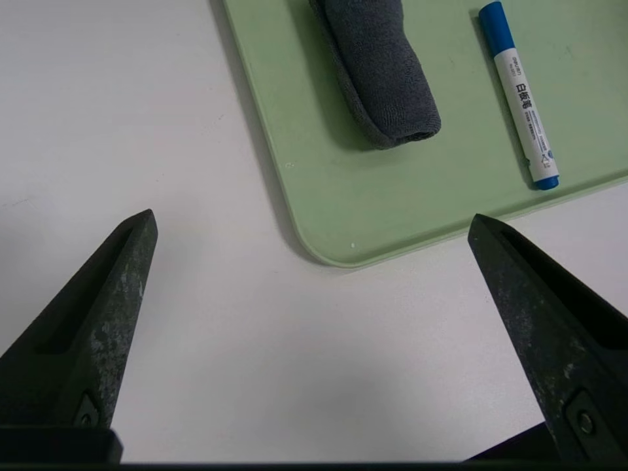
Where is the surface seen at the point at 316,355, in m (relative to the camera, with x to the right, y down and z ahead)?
(0.001, 0.074, 0.262)

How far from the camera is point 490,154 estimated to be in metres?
0.321

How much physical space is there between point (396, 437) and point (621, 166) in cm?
28.0

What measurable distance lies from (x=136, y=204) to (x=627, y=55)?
415mm

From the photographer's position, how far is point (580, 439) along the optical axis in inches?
3.27

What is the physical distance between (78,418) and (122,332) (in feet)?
0.085

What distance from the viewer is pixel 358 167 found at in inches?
11.34

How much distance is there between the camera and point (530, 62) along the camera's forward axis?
34.6 centimetres

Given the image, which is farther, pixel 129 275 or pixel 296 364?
pixel 296 364

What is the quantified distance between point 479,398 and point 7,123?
0.342 m

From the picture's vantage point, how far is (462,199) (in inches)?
12.11

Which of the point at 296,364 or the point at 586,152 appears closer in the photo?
the point at 296,364

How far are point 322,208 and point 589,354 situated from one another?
20.5 cm

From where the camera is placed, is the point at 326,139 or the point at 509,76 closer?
the point at 326,139

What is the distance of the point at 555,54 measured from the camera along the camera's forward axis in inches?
13.97

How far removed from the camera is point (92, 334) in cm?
7.6

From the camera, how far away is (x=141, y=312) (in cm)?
23.6

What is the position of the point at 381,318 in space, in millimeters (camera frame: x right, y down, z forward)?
(43, 54, 278)

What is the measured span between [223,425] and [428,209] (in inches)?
7.57

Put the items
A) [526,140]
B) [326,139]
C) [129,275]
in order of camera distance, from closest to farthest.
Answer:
[129,275] → [326,139] → [526,140]

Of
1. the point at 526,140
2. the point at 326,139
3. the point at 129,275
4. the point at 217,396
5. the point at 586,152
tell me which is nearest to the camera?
the point at 129,275

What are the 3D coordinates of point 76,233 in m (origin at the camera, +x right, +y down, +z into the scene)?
(-0.137, -0.001, 0.232)

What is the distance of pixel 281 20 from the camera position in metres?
0.289
